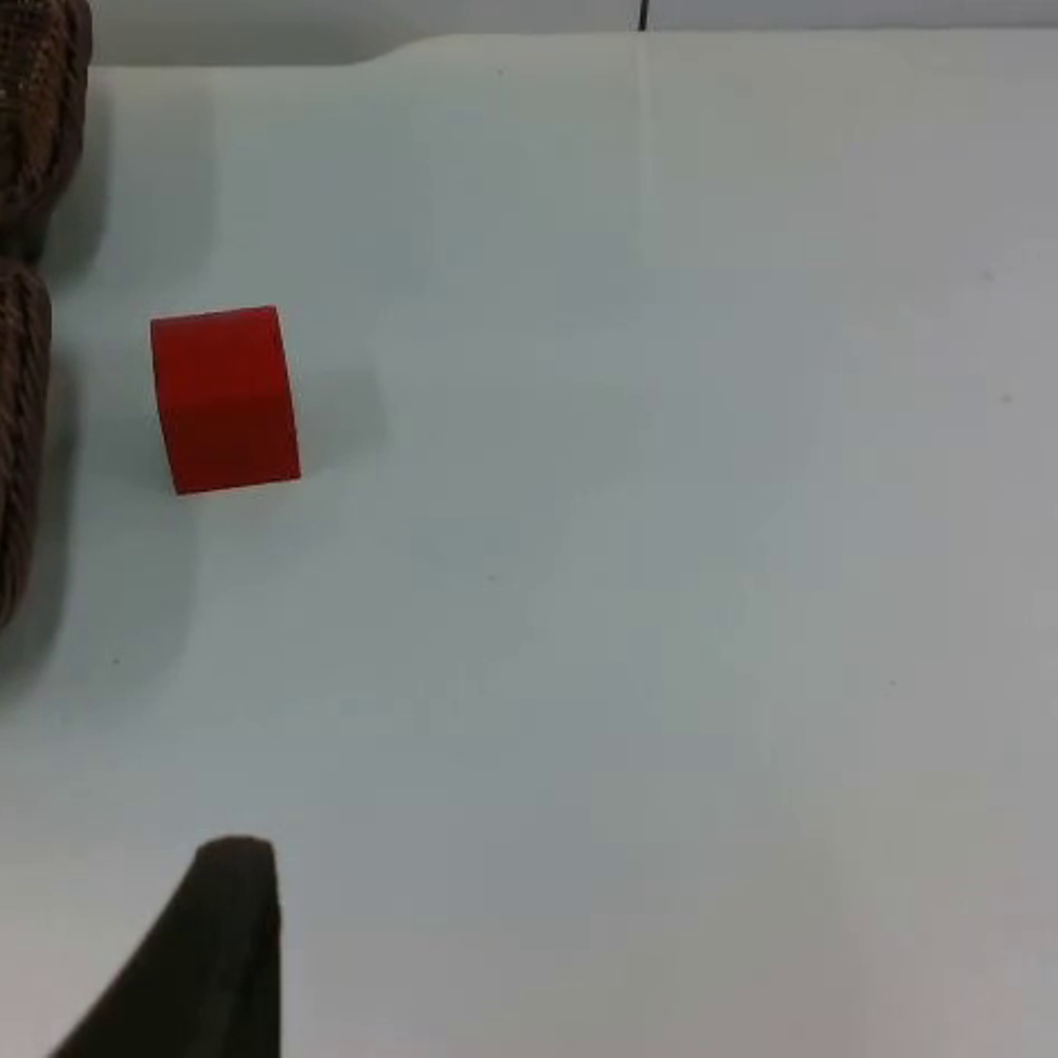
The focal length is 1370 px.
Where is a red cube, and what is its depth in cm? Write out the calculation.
Location: (223, 398)
Endpoints: (214, 314), (235, 488)
Size in the image = √((235 − 214)² + (488 − 314)²) = 175 px
Actual size ≈ 6.6 cm
Distance = focal length × actual size ÷ size in the image = 1370 × 6.6 ÷ 175 = 51.7 cm
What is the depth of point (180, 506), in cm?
52.6
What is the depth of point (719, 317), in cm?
57.5
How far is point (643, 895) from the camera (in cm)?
41.1
